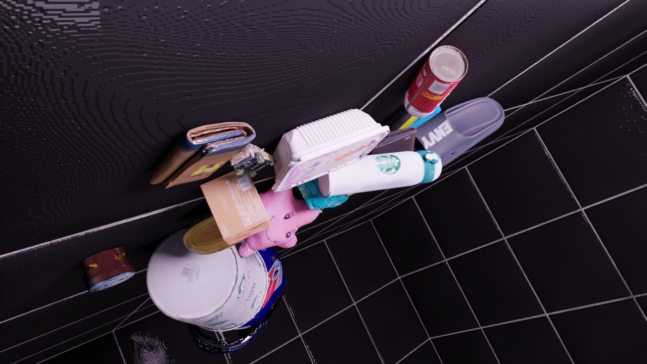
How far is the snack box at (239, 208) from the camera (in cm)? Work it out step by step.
Opposite edges: (223, 175), (250, 236)
Physical size across the line of sight ≈ 10.7 cm
Size in the image = √((250 − 223)² + (236 − 175)²) = 67 px
Focal length ≈ 460 px
Distance from the camera = focal length × physical size / size in the image = 460 × 10.7 / 67 = 73.5 cm
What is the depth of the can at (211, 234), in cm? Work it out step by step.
Opposite edges: (198, 217), (220, 250)
Physical size across the line of sight ≈ 7.3 cm
Size in the image = √((220 − 198)² + (250 − 217)²) = 40 px
Distance from the camera = focal length × physical size / size in the image = 460 × 7.3 / 40 = 84.0 cm
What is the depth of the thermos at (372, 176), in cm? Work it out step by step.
Opposite edges: (318, 180), (442, 163)
Physical size across the line of sight ≈ 22.7 cm
Size in the image = √((442 − 318)² + (180 − 163)²) = 125 px
Distance from the camera = focal length × physical size / size in the image = 460 × 22.7 / 125 = 83.5 cm
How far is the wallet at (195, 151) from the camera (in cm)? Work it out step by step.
Opposite edges: (165, 188), (246, 123)
Physical size across the line of sight ≈ 12.3 cm
Size in the image = √((246 − 165)² + (188 − 123)²) = 104 px
Distance from the camera = focal length × physical size / size in the image = 460 × 12.3 / 104 = 54.4 cm
